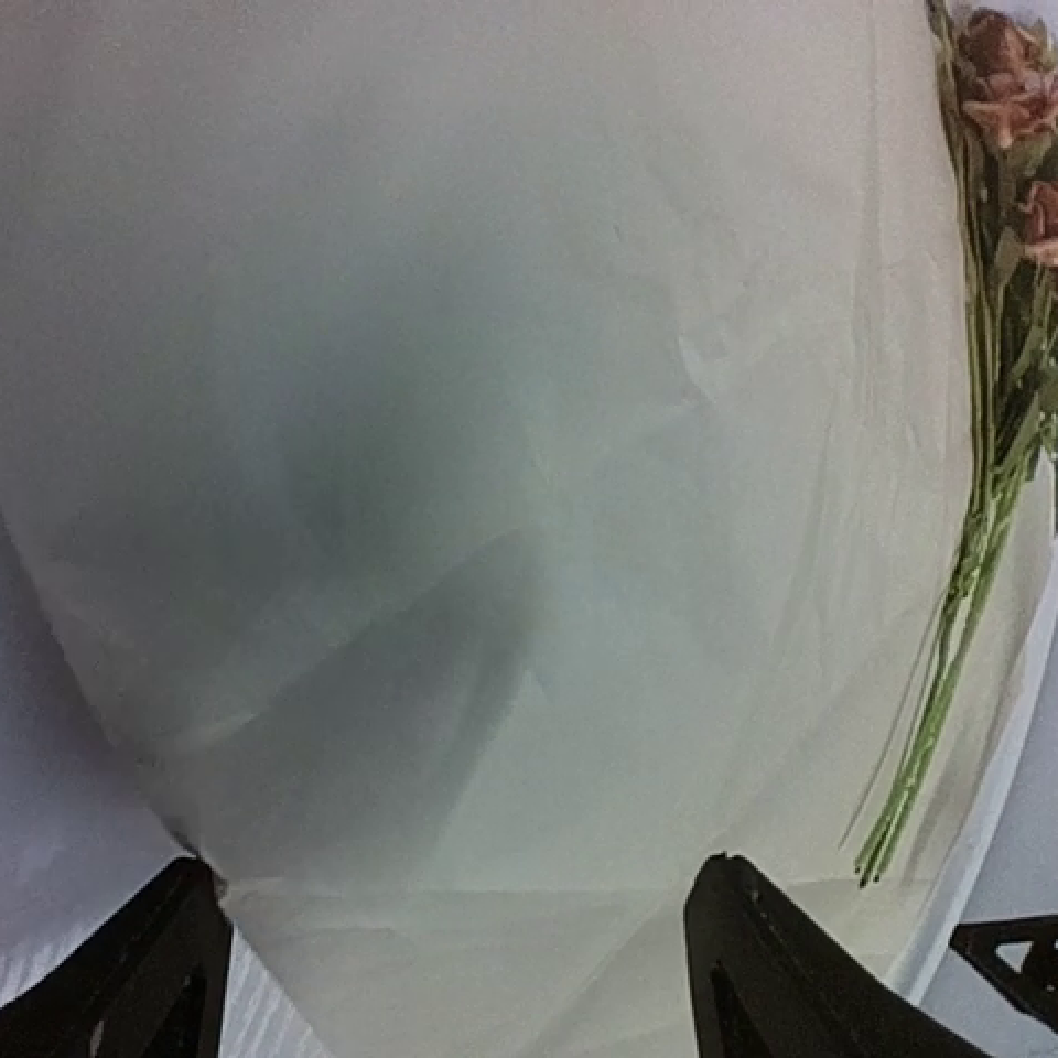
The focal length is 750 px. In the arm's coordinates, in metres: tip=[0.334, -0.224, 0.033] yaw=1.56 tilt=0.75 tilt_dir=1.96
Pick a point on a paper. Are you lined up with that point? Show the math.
Paper: at (446, 441)
Spot straight below the gripper: (345, 802)
Gap right in the picture ≈ 0.022 m
Gap up in the picture ≈ 0.057 m
Picture right, in the arm's axes = (cos(yaw), sin(yaw)) = (cos(1.56), sin(1.56)) = (0.011, 1.000)
Picture up, in the arm's axes = (-sin(yaw), cos(yaw)) = (-1.000, 0.011)
Move = gap right × picture right + gap up × picture up = 0.022 × (0.011, 1.000) + 0.057 × (-1.000, 0.011) = (-0.057, 0.023) m
New position = tip + move = (0.334, -0.224) + (-0.057, 0.023) = (0.277, -0.201) m
Length of the move = √((-0.057)² + 0.023²) = 0.061 m
Lined up (within 0.02 m)? 0.061 ≥ 0.02, so no
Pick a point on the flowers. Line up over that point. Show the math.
Flowers: at (1028, 265)
Spot straight below the gripper: (345, 802)
Gap right in the picture ≈ 0.342 m
Gap up in the picture ≈ 0.135 m
Picture right, in the arm's axes = (cos(yaw), sin(yaw)) = (cos(1.56), sin(1.56)) = (0.011, 1.000)
Picture up, in the arm's axes = (-sin(yaw), cos(yaw)) = (-1.000, 0.011)
Move = gap right × picture right + gap up × picture up = 0.342 × (0.011, 1.000) + 0.135 × (-1.000, 0.011) = (-0.131, 0.343) m
New position = tip + move = (0.334, -0.224) + (-0.131, 0.343) = (0.203, 0.119) m
Length of the move = √((-0.131)² + 0.343²) = 0.367 m
Lined up to begin with (within 0.02 m)? 0.367 ≥ 0.02, so no
